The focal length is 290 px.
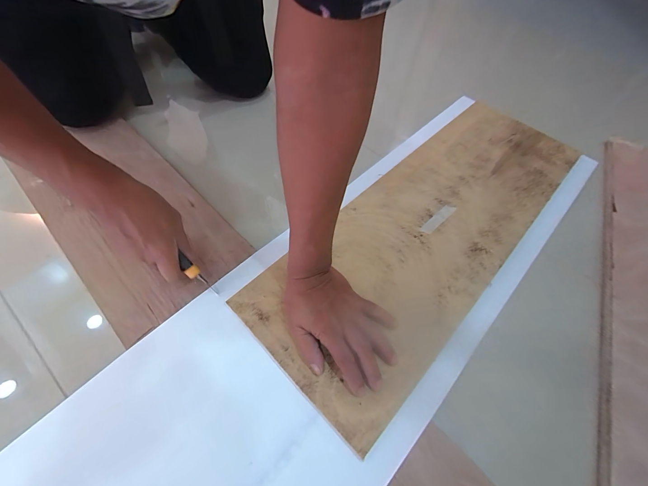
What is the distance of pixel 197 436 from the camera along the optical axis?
321 mm

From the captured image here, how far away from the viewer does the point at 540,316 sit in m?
0.505

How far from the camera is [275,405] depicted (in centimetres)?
34.0

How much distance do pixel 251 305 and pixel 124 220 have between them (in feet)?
0.596

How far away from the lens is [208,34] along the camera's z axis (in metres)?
0.511

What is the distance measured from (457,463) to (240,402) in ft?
0.831

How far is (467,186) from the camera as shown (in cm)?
52.6

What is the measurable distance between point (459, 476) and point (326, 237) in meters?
0.298

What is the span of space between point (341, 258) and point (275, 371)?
0.590ft

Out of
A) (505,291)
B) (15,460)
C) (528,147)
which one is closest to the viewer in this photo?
(15,460)

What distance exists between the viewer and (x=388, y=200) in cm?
50.1

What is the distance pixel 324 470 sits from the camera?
0.307 m

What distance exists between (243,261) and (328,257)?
14.1 cm

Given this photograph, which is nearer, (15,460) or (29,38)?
(15,460)

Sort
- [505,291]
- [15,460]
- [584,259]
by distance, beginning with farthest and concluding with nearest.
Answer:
[584,259] > [505,291] > [15,460]

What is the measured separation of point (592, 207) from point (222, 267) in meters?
0.713

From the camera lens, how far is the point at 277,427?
0.328 metres

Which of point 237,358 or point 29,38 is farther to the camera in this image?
point 29,38

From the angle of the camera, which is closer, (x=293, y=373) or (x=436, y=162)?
(x=293, y=373)

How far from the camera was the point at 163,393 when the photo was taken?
339 millimetres

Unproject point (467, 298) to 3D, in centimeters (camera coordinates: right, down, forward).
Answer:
(20.3, 7.9, 40.9)

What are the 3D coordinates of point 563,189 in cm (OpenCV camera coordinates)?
(48.4, -10.8, 58.3)

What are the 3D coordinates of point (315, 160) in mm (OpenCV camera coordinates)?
(-7, -73, 255)
